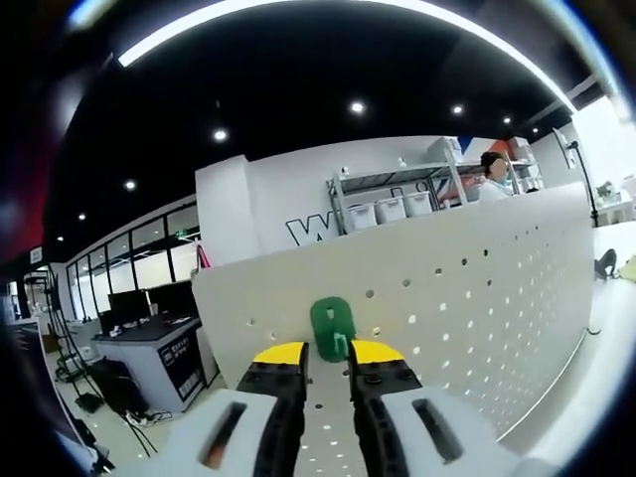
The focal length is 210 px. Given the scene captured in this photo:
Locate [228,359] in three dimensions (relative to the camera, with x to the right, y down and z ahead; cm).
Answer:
(-6.6, 8.1, 11.9)

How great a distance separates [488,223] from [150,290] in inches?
156.30

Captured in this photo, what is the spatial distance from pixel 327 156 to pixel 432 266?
281.9 centimetres

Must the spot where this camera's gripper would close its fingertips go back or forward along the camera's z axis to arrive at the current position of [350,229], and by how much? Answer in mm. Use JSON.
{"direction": "forward", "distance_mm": 1821}

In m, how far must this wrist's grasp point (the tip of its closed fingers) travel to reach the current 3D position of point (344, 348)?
0.022

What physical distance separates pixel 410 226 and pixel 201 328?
229.9cm

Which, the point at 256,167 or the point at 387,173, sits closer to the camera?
the point at 387,173

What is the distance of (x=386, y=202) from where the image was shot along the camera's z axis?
80.96 inches

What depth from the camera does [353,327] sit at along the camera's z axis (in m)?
0.123

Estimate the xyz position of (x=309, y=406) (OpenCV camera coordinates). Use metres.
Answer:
(-0.010, 0.119, 0.119)

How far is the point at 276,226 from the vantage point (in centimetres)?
256.0

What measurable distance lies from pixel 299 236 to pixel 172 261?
91.25 inches

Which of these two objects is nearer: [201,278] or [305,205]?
[201,278]

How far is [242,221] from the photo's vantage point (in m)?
2.268

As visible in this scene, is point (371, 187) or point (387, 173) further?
point (371, 187)

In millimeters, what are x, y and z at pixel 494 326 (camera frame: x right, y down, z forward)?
(150, 73, 128)

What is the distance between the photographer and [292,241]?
255.4 centimetres

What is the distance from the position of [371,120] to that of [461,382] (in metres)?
3.234

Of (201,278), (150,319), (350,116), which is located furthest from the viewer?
(350,116)

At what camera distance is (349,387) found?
0.121 m

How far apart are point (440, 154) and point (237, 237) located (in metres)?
2.811

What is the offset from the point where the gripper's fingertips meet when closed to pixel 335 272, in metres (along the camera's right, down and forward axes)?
(0.010, -0.033, 0.001)

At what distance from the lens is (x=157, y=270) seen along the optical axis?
283.3cm

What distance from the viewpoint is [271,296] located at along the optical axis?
12.3 cm

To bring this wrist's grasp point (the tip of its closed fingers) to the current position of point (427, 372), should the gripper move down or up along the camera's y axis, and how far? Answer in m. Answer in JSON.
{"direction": "down", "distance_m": 0.048}

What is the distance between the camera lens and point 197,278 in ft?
0.400

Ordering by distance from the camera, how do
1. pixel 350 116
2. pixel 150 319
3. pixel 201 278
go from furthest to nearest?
pixel 350 116
pixel 150 319
pixel 201 278
